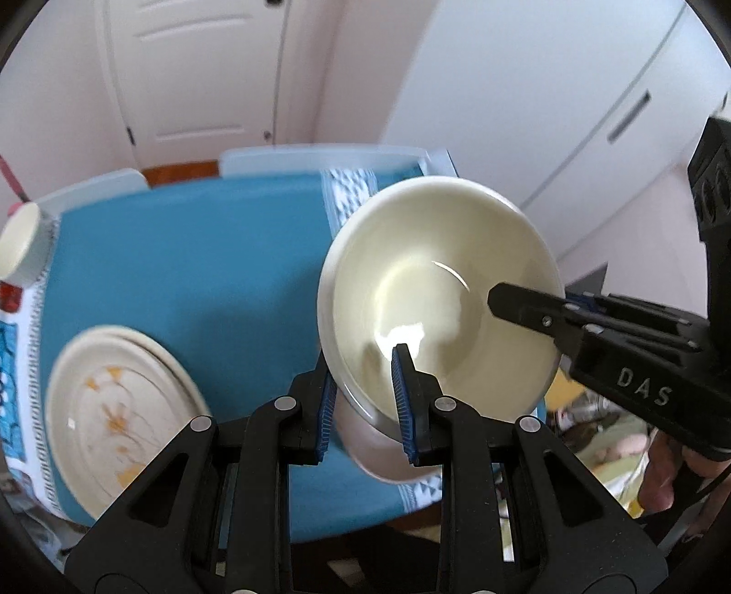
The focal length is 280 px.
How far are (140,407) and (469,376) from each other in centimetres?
24.2

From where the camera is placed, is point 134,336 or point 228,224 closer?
point 134,336

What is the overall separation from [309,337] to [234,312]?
6.6 cm

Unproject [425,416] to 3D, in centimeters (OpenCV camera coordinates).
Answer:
(1.8, 3.6, 7.1)

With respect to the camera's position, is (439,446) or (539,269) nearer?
(439,446)

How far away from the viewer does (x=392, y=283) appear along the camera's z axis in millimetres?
151

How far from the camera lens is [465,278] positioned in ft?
0.51

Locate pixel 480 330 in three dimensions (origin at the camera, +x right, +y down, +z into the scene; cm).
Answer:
(6.9, 2.5, 15.1)

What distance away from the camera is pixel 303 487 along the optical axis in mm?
174

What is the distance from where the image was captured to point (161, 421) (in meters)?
0.16

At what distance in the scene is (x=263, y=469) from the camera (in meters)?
0.05

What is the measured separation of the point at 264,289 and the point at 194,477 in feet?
0.65

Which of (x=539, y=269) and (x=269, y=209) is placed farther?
(x=269, y=209)

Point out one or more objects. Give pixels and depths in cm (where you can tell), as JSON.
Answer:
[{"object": "cream bowl", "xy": [439, 297], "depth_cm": 15.3}, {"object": "small white bowl", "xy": [18, 242]}, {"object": "blue tablecloth", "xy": [183, 274], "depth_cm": 21.4}]

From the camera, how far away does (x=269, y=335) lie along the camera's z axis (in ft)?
0.71

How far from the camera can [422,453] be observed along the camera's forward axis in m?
0.06

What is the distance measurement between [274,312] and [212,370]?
72 millimetres

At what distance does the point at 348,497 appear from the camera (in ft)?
0.59
